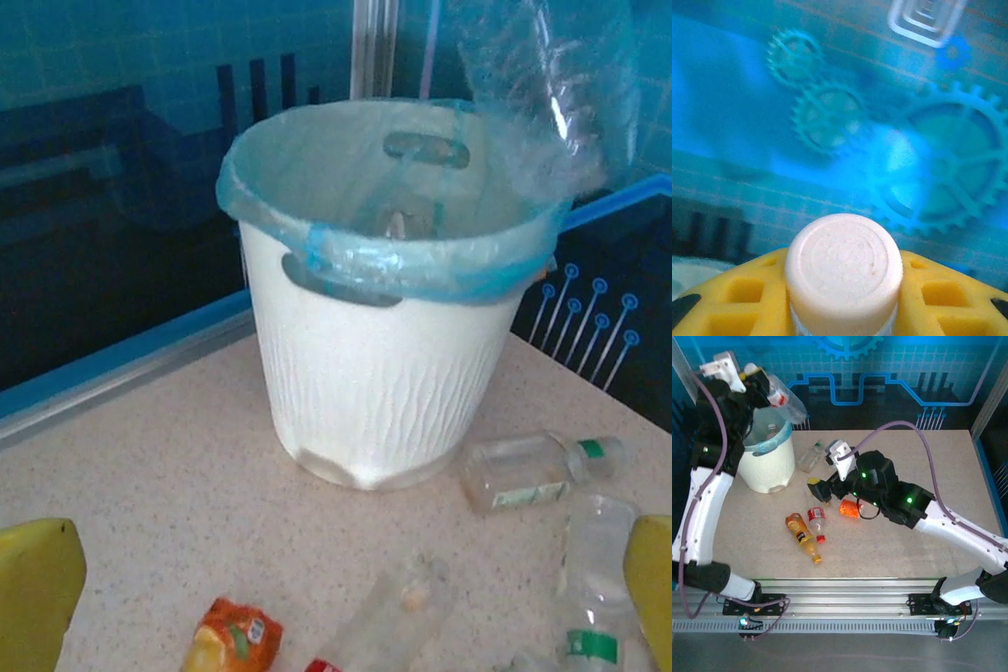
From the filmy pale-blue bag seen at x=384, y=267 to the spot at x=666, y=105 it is 35 cm.
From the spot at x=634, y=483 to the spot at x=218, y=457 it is 43 cm.
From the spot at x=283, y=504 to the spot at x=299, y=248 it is 29 cm.
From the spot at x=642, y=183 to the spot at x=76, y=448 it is 64 cm.
